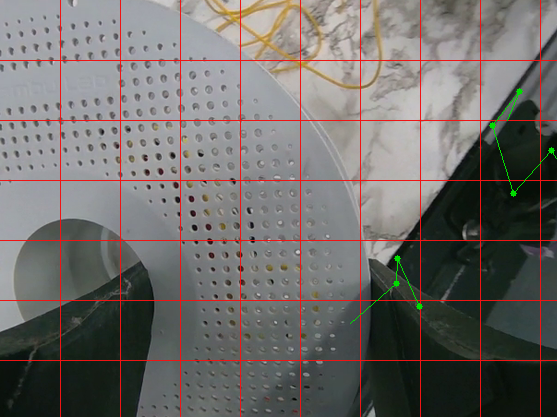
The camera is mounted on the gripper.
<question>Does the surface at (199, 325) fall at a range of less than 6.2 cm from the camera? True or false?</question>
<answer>False.</answer>
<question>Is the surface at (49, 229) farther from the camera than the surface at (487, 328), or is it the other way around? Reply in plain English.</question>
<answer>The surface at (49, 229) is deeper.</answer>
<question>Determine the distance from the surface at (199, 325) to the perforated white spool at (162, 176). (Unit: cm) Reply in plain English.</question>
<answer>Around 4.9 cm.</answer>
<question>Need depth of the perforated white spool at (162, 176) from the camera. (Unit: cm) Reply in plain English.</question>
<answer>12.1 cm from the camera.</answer>
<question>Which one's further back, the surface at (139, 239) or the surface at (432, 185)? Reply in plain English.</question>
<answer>The surface at (432, 185), by depth.</answer>
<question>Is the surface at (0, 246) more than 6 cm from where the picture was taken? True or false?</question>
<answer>True.</answer>
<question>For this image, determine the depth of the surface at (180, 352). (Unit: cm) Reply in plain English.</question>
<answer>Approximately 13.1 cm.</answer>
